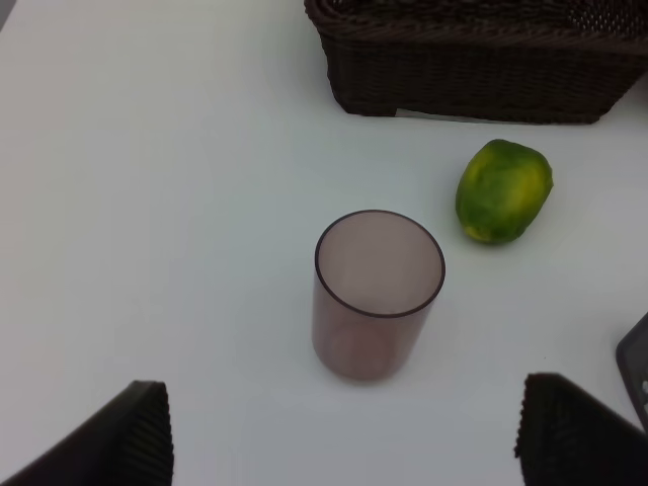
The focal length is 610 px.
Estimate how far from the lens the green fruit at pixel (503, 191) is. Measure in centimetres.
42.8 cm
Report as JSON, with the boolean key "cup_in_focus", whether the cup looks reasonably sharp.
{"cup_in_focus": true}
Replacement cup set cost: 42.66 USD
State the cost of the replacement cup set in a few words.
42.66 USD
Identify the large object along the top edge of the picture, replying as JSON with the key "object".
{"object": "dark woven basket"}
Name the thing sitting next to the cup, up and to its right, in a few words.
a green fruit
